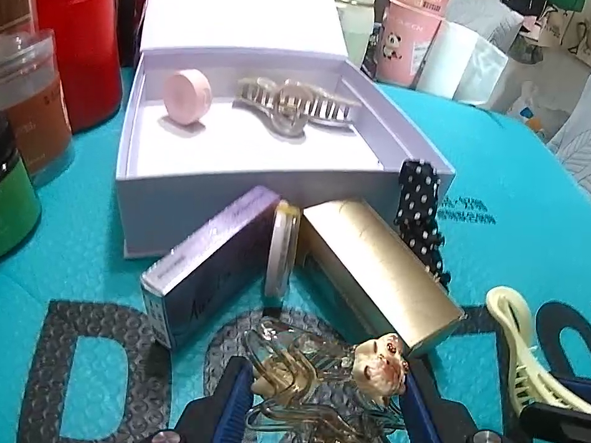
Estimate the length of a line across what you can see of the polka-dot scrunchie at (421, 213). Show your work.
Physical size: about 2.6 cm
Edge pixels: (396, 228), (438, 223)
Size in pixels = sqrt((438 - 396)^2 + (228 - 223)^2) = 42 px
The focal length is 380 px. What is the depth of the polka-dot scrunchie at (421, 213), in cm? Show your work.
Depth = focal length * physical size / size in pixels = 380 * 2.6 / 42 = 23.5 cm
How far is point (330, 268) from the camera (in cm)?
21.2
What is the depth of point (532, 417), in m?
0.15
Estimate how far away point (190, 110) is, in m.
0.31
